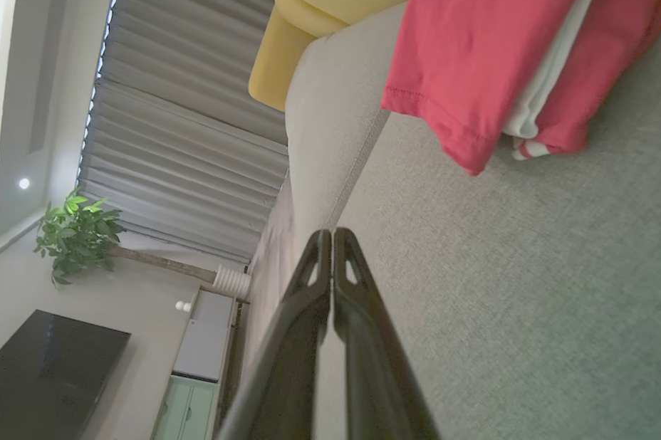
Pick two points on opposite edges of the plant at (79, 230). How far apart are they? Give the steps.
True size ≈ 77.1 cm
Opposite edges: (64, 284), (88, 200)
Size in the image = √((88 − 64)² + (284 − 200)²) = 87 px
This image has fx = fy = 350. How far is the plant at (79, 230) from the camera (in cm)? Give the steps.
Distance from the camera = focal length × true size ÷ size in the image = 350 × 77.1 ÷ 87 = 310.2 cm
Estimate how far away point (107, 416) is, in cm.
220.9
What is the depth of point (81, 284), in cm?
305.0
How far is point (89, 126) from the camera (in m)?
3.494
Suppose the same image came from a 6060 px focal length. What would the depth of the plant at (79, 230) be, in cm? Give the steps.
Distance from the camera = focal length × true size ÷ size in the image = 6060 × 77.1 ÷ 87 = 5370.4 cm
